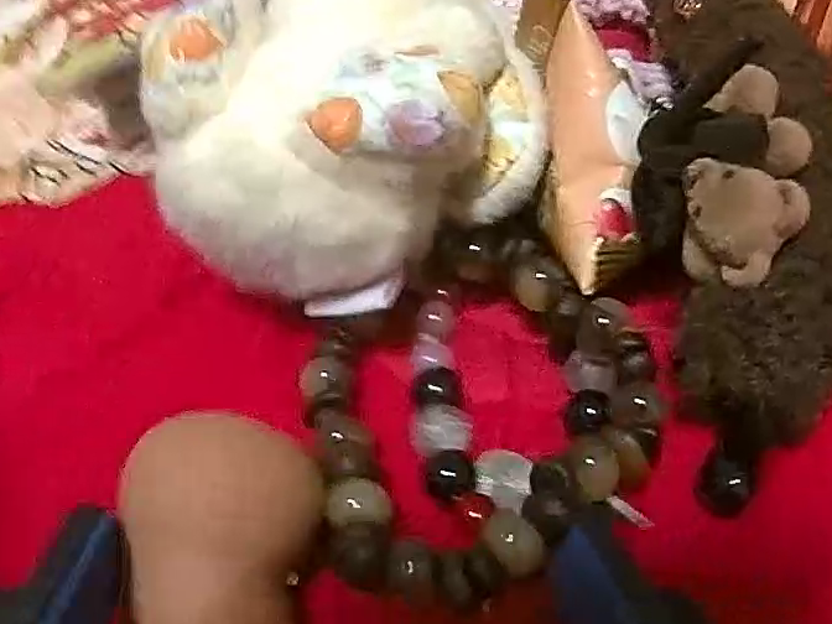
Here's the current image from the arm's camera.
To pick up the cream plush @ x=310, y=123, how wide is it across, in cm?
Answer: Around 7.1 centimetres across.
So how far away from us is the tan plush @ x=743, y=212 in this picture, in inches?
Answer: Close to 4.0 inches.
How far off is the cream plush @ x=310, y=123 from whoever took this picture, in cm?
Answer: Approximately 11.7 centimetres.
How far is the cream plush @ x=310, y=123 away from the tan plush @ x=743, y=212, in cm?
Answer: That's roughly 6.8 centimetres.
